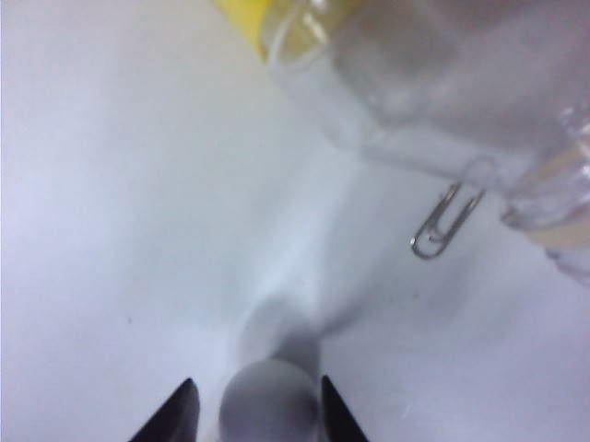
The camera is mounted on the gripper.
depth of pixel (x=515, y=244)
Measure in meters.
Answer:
0.110 m
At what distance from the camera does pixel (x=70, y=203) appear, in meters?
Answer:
0.118 m
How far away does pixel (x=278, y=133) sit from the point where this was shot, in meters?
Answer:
0.109 m
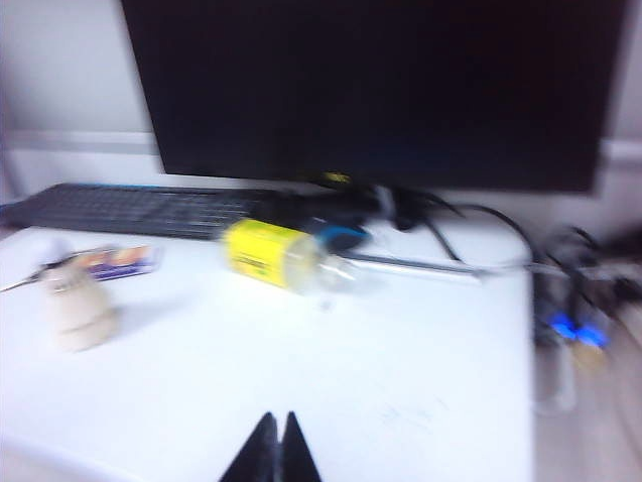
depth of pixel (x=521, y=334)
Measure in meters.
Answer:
0.409 m
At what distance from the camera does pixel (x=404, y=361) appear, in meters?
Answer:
0.395 m
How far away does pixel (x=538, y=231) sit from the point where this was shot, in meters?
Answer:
0.579 m
